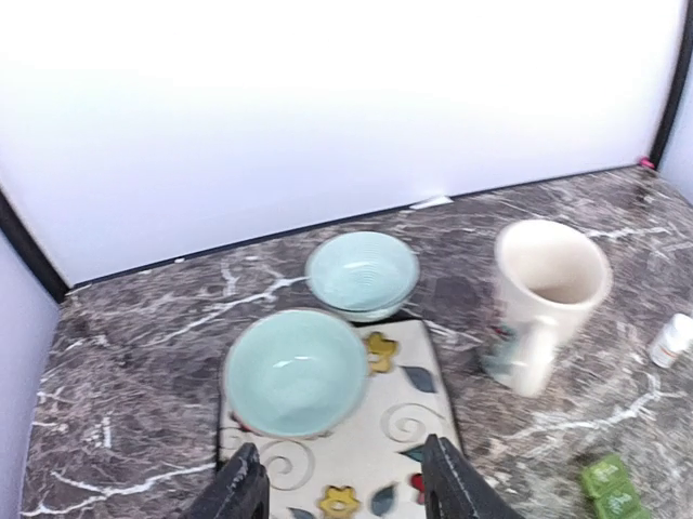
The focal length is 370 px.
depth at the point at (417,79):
430 mm
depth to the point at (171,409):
339 mm
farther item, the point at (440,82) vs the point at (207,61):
the point at (440,82)
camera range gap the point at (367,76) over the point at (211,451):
112 mm
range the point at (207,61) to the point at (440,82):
292 mm
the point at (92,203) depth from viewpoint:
444 mm
